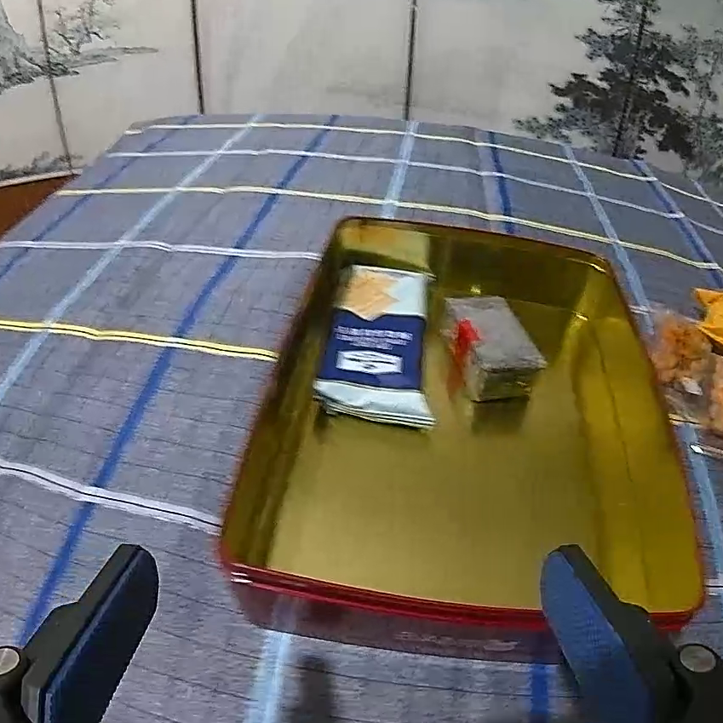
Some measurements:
(1) Which horizontal direction in the frame leads the dark grey snack block at x=494, y=346 to the blue-and-white cracker pack?
Solution: left
(2) Would a 0.078 m gap between the fingers be too small for the dark grey snack block at x=494, y=346? Write 1 for yes and 0 for no.
Solution: 0
